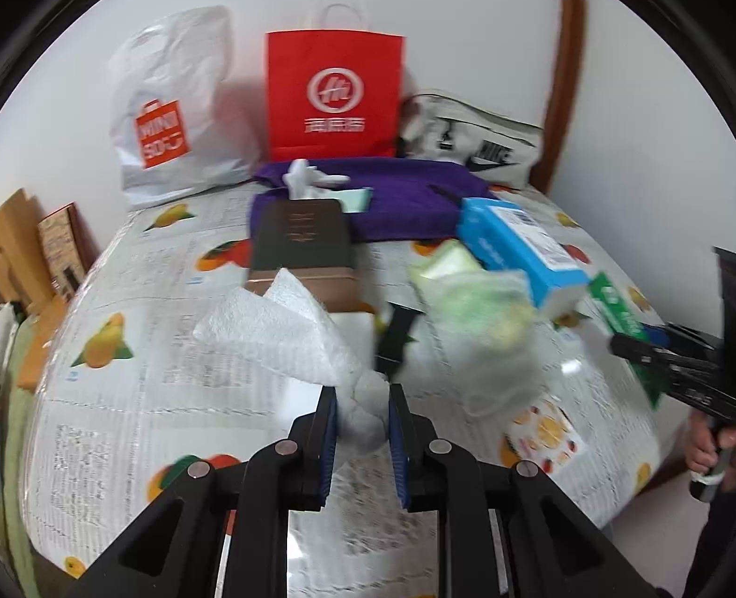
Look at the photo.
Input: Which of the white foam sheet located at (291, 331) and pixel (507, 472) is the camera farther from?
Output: the white foam sheet located at (291, 331)
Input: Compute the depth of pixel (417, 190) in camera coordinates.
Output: about 44.2 cm
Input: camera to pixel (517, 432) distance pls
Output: about 17.5 cm
